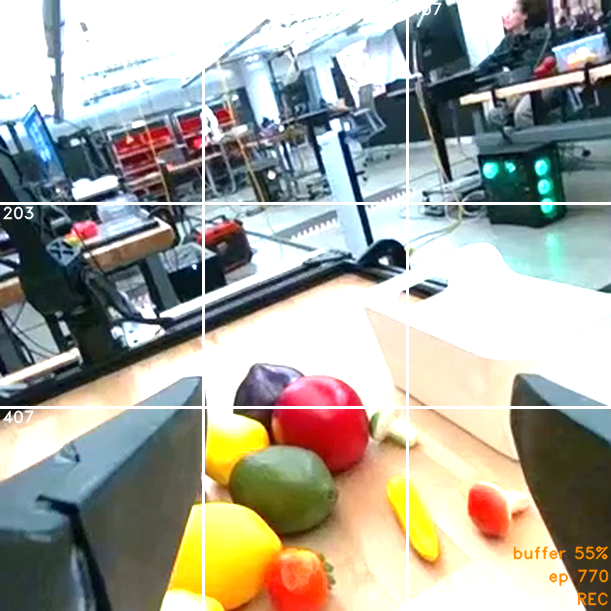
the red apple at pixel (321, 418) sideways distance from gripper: 2 millimeters to the left
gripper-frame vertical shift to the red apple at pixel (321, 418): 147 millimeters down
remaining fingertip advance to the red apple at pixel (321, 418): 230 millimeters
